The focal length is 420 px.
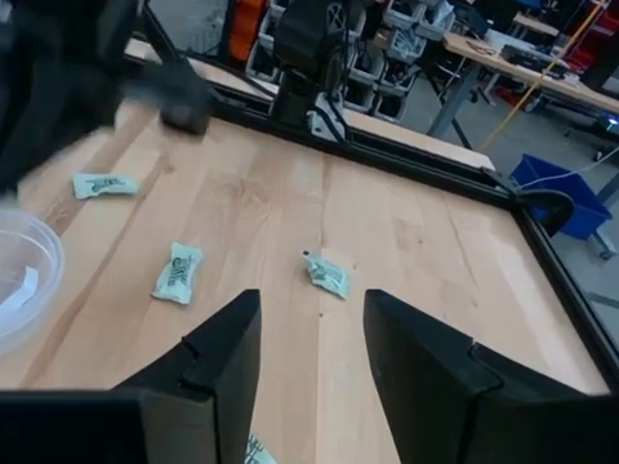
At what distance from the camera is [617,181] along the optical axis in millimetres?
2568

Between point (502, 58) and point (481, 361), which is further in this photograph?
point (502, 58)

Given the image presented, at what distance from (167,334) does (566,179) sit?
2834 mm

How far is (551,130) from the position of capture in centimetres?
396.5

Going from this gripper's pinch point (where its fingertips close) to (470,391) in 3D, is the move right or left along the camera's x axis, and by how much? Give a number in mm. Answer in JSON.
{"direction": "right", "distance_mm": 22}

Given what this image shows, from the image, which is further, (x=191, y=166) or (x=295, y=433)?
(x=191, y=166)

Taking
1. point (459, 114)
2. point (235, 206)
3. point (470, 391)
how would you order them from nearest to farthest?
point (470, 391) < point (235, 206) < point (459, 114)

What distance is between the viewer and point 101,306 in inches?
11.90

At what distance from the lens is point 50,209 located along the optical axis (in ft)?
1.161

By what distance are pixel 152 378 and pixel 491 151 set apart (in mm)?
3355

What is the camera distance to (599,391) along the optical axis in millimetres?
426

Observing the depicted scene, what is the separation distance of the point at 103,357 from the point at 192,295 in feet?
0.283

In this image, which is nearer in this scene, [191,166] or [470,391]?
[470,391]

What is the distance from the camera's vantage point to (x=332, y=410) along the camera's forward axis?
308 mm

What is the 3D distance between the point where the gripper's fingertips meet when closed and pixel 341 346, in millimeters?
260

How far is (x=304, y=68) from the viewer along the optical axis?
1.784 ft

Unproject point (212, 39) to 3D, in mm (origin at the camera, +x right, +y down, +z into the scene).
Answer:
(-605, -1191, 2529)

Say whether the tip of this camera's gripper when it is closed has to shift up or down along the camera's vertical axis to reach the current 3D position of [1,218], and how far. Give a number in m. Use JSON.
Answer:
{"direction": "up", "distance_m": 0.029}

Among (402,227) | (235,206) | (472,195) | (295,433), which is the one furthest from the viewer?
(472,195)

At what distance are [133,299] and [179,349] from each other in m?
0.275

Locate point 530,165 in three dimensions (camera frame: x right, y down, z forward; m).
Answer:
(1.381, -0.417, 2.747)

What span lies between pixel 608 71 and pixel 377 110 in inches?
42.39

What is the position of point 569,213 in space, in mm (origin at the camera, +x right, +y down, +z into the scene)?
(386, -28, 658)

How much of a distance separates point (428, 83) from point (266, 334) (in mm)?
3678

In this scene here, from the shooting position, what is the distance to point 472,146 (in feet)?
9.965

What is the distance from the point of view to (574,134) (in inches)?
162.09

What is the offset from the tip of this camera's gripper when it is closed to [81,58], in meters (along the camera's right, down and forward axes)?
(-0.127, -0.116, 0.111)
